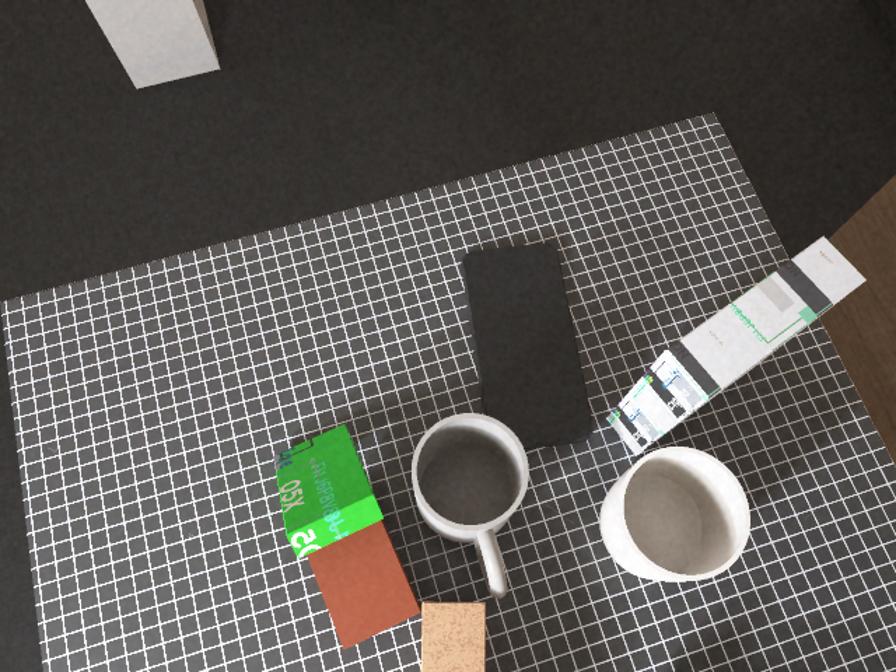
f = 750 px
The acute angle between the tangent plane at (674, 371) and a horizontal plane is 89°.
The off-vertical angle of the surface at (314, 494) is 41°.
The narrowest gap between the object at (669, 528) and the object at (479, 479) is 5 centimetres.
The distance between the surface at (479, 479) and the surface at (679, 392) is 16 centimetres.
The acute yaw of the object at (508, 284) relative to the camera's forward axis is 9°.
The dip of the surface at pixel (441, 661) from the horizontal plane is 0°.
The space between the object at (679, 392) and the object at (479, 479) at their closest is 7 centimetres.
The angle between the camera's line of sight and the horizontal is 70°.
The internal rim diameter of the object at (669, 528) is 7 centimetres.
